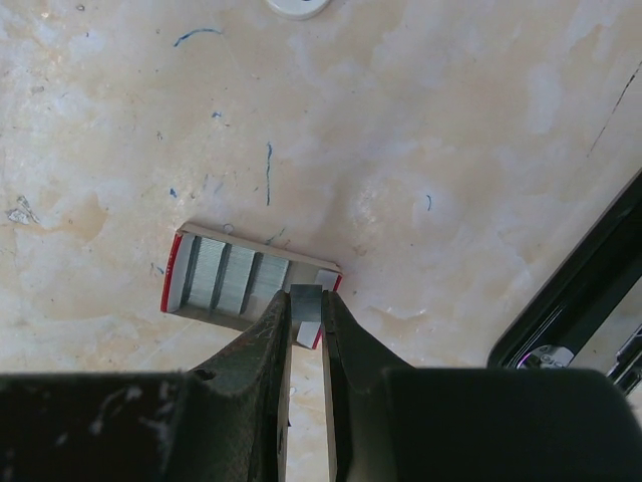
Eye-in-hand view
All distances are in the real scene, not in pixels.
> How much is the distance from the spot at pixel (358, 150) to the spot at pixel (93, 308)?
around 0.133 m
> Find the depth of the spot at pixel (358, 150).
around 0.154 m
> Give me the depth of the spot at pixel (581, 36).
around 0.143 m
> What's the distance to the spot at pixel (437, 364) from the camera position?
around 0.186 m
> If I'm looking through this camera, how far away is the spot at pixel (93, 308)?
around 0.171 m
